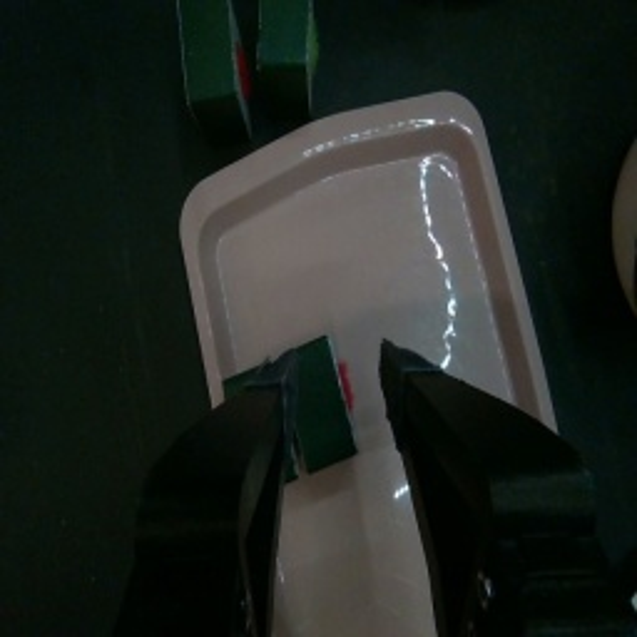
Report the depth value at the tray seen at (374, 237). In millimetres, please. Tell me briefly. Answer: 188 mm.
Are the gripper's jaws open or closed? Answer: Open
what is distance of the spot seen at (319, 406) to the camera
In millimetres, please. Tell me briefly. Answer: I'd estimate 158 mm.
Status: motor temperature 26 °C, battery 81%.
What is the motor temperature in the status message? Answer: 26 °C
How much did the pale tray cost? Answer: Can't tell from the photo
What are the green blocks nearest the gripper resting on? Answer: The pale tray
